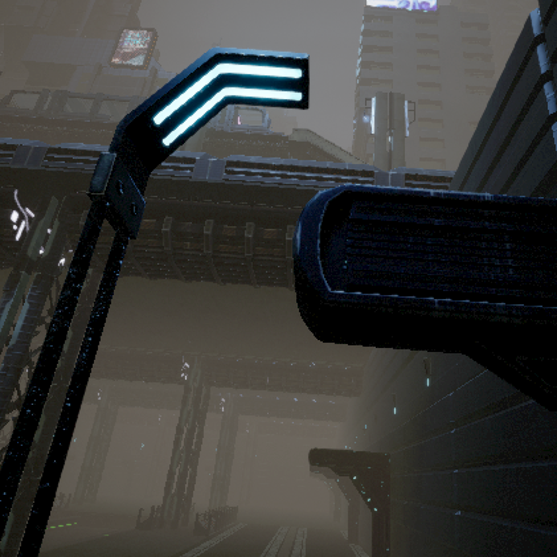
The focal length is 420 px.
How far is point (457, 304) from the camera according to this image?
190 centimetres

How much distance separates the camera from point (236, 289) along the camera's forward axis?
69.4 ft

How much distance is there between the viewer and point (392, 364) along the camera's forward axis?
19.4 m

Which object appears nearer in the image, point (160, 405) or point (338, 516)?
point (338, 516)

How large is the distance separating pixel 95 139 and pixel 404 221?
36518 millimetres

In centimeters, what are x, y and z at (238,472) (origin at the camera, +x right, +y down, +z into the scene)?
(-587, 3003, 6450)

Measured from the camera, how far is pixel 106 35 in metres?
81.7

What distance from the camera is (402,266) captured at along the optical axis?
206 cm

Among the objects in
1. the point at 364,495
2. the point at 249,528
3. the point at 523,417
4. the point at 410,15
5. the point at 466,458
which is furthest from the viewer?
the point at 410,15

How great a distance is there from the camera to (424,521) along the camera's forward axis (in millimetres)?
11785

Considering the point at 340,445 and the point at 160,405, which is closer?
the point at 160,405

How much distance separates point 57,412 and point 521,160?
15659 millimetres

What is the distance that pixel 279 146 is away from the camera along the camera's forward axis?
3260 cm

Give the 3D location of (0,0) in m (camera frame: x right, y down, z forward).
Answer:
(-46.01, -46.41, 80.00)

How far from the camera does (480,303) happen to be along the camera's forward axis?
190 centimetres

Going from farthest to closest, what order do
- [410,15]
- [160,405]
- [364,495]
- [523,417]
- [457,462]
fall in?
[410,15] > [160,405] > [364,495] > [457,462] > [523,417]

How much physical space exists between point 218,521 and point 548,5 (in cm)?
3276

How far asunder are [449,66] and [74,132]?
146 ft

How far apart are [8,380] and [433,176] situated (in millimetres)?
14422

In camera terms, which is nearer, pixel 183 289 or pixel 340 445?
pixel 183 289

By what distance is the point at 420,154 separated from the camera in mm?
47452

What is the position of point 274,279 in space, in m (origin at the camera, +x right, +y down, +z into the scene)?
(-0.07, 0.08, 15.48)

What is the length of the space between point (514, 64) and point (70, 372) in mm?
16024
